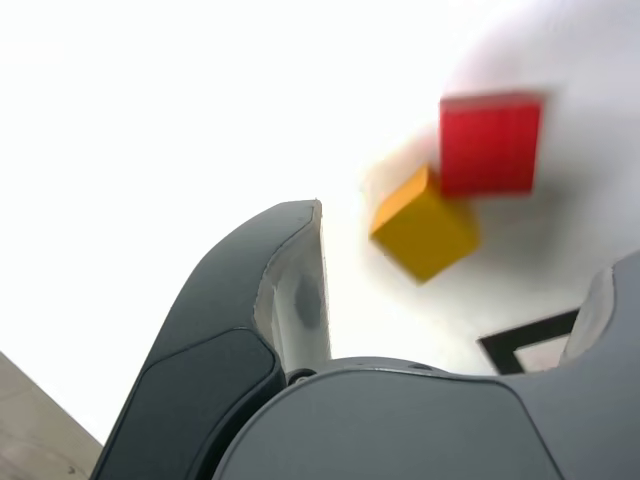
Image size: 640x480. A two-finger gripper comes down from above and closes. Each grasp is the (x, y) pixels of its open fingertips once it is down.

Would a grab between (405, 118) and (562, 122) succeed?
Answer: Yes

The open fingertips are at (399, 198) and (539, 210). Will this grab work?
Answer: No

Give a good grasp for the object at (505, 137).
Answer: [[433, 68], [521, 199]]

